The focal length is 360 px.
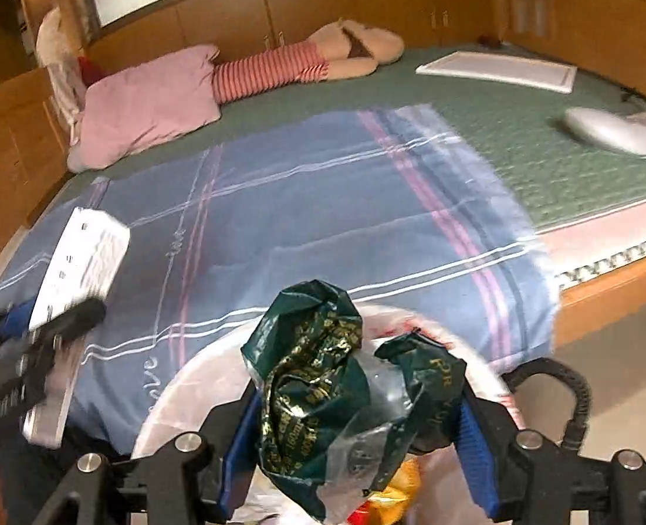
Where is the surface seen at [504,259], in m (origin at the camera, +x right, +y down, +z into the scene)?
(0.199, -0.005, 0.363)

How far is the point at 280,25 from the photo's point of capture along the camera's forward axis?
1342mm

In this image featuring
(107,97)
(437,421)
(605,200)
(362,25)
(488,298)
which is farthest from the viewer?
(362,25)

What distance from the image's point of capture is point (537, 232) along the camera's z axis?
0.383 metres

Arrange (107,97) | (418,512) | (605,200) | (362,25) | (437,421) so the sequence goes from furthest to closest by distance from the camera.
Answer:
(362,25)
(107,97)
(605,200)
(418,512)
(437,421)

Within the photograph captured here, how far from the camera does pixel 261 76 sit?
1.152 meters

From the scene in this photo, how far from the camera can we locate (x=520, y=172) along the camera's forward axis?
19.24 inches

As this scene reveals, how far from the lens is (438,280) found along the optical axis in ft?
1.196

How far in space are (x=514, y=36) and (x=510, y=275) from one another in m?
1.612

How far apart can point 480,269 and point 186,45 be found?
62.36 inches

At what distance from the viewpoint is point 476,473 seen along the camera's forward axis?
0.070m

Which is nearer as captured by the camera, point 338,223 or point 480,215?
point 480,215

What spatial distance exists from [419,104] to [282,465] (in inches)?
32.95

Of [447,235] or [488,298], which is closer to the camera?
[488,298]

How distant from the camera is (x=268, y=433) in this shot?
3.32 inches

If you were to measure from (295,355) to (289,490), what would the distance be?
0.038m

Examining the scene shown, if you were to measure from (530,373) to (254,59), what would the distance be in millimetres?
1291

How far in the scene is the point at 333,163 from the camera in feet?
1.992

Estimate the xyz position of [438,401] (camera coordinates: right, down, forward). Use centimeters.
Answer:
(3.1, 3.8, 9.0)

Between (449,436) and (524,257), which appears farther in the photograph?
(524,257)

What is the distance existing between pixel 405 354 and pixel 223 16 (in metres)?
1.684

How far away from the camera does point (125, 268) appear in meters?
0.512

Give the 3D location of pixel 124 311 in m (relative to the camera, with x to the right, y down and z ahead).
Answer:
(-0.268, 0.061, 0.431)
